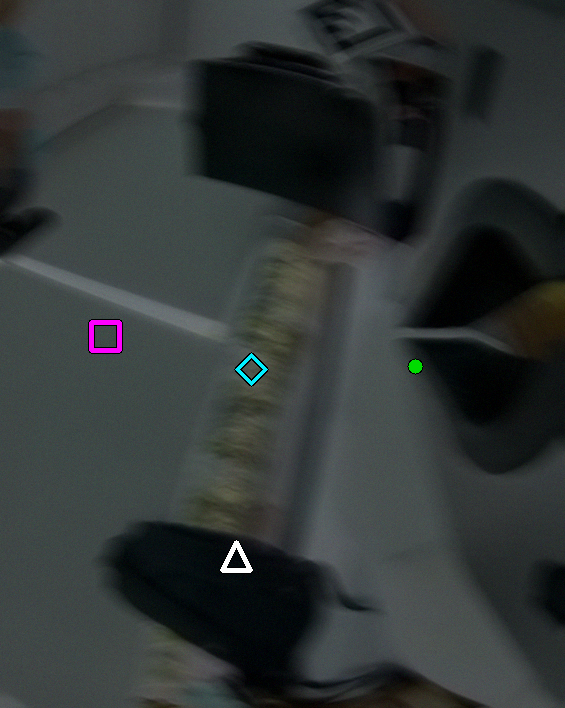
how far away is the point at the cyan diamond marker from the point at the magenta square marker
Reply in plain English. Around 526 mm.
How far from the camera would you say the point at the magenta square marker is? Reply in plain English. It's about 646 mm away.
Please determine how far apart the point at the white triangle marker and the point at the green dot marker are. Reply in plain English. Looks like 591 mm.
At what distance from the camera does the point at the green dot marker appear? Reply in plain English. Close to 92 mm.
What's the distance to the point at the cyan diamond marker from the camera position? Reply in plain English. About 914 mm.
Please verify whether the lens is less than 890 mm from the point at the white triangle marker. yes
